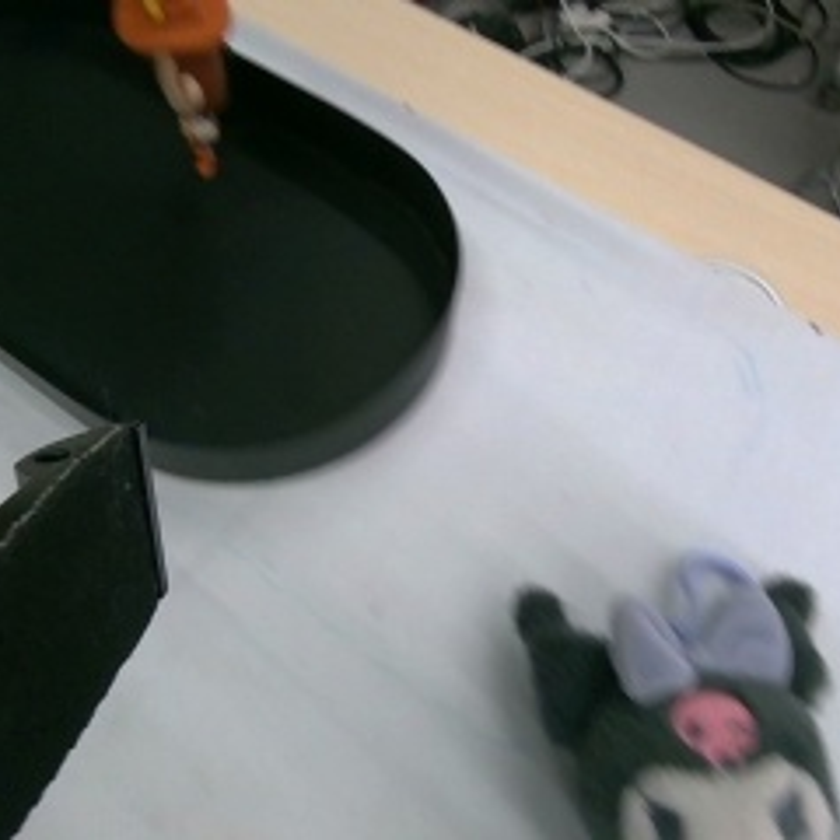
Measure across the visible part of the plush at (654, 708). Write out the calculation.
Real size: about 7.7 cm
Edge pixels: (539, 720), (821, 692)
Size in pixels = sqrt((821 - 539)^2 + (720 - 692)^2) = 283 px
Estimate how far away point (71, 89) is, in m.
0.339
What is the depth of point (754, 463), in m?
0.273
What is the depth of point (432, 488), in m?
0.262
